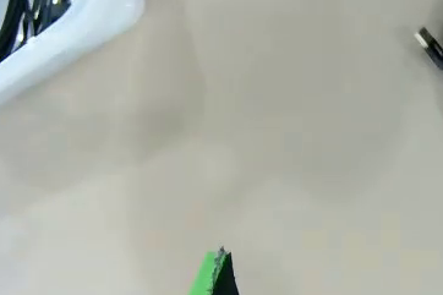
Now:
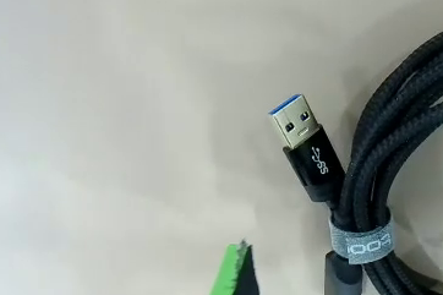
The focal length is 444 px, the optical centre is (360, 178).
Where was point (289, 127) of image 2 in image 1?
[422, 39]
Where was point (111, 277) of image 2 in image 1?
[332, 179]
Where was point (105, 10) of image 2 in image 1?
[318, 24]
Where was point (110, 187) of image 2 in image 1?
[332, 115]
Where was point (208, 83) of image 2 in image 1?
[378, 44]
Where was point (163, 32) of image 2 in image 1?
[351, 27]
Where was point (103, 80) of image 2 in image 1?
[322, 57]
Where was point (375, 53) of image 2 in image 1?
[442, 12]
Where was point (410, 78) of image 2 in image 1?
out of view
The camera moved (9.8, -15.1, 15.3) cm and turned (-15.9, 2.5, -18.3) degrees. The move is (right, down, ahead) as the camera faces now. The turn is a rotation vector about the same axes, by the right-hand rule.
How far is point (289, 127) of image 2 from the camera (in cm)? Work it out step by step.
In image 1: (422, 39)
Lens distortion: too large to triangulate
Depth by eye ≈ 13.0 cm
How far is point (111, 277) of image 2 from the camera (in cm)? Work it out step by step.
In image 1: (332, 179)
Lens distortion: too large to triangulate
Depth by eye ≈ 18.6 cm
